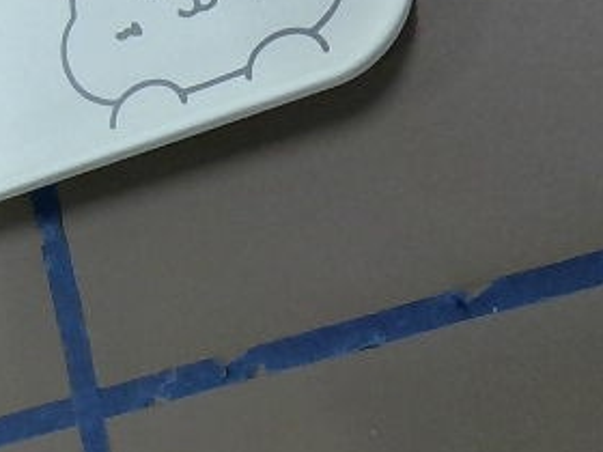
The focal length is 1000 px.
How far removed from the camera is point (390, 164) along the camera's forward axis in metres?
0.307

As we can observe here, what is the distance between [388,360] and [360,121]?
0.075 metres

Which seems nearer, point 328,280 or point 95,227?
point 328,280

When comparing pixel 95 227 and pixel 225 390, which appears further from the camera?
pixel 95 227

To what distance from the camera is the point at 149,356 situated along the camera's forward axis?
1.065ft

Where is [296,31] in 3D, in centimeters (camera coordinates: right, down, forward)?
(-0.2, -6.2, 32.1)

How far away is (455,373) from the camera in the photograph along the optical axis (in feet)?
0.956

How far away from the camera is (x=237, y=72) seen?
12.81 inches

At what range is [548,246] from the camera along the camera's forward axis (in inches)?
11.34

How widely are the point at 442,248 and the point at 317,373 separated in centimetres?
5.4

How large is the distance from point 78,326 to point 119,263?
25 mm

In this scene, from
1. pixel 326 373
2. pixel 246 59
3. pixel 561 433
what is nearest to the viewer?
pixel 561 433

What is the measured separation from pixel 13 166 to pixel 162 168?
55 mm

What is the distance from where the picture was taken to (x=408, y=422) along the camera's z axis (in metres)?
0.294

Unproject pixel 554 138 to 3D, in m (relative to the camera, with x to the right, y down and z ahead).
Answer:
(0.074, -0.026, 0.292)

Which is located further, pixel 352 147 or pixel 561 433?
pixel 352 147

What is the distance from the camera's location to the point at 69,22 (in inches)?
13.75

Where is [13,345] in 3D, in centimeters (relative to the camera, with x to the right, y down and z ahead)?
(-9.8, 4.1, 34.2)

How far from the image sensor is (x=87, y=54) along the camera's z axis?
34.5cm

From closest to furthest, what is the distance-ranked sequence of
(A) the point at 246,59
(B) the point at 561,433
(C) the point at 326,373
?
(B) the point at 561,433 → (C) the point at 326,373 → (A) the point at 246,59

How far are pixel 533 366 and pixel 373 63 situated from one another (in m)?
0.105

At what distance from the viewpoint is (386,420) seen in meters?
0.296
